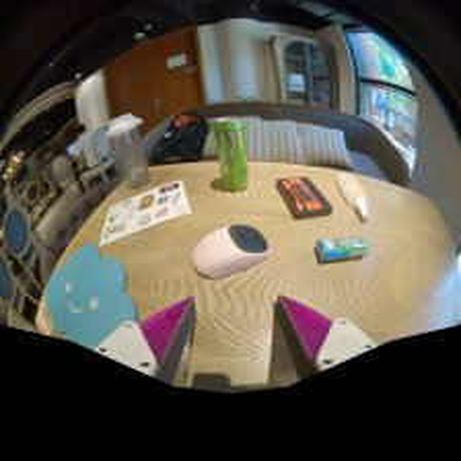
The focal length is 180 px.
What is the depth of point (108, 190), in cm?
67.4
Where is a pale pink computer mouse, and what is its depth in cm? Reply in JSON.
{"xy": [227, 250], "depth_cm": 22.6}
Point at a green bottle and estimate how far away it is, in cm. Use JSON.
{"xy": [229, 132], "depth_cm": 28.3}
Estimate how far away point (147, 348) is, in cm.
7.1
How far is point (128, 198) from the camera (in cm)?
41.7
